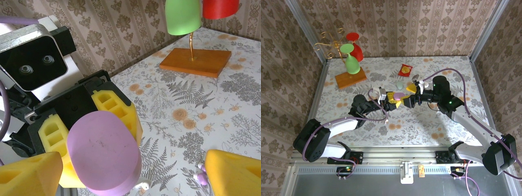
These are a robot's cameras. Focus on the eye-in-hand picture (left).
<question>Need the camera-distance difference: the whitish earbud at x=142, y=186 minus the charging case at x=104, y=153. In inches, please.</question>
<answer>around 9.3 inches</answer>
<question>Between the point at x=83, y=6 and the lilac earbud at x=200, y=177, which is at greater depth?</question>
<answer>the point at x=83, y=6</answer>
<question>Where along the depth axis is the point at x=123, y=164, counting from the camera (inches)?</question>
<answer>around 3.5 inches</answer>
